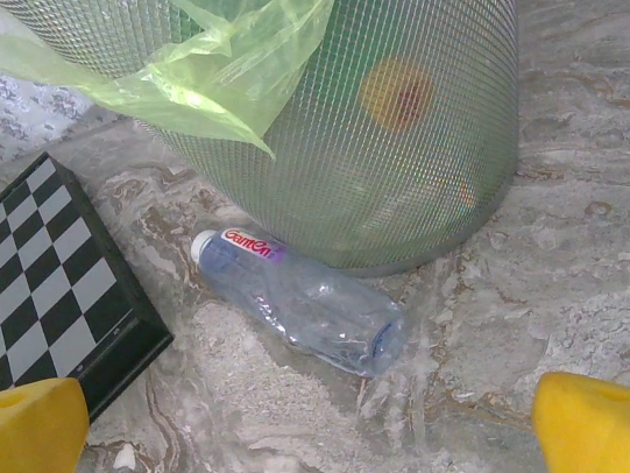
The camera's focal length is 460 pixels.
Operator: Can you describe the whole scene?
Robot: A mesh bin lined with a translucent green bag stands on a grey-brown marbled surface, with a round orange-yellow item visible through its side. An empty-looking clear bottle lies next to it, and part of a checkered board is on the left. Two yellow gripper tips show at the bottom corners.
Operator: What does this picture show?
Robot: A clear plastic bottle lies on a marbled surface beside a mesh bin with a green liner, with a black and white checkered board to the left.
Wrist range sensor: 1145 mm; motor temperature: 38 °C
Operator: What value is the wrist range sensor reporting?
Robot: 1145 mm
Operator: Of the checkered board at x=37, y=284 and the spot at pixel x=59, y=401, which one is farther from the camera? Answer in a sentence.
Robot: It would be the checkered board at x=37, y=284.
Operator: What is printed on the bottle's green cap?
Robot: The bottle's cap is white, not green.
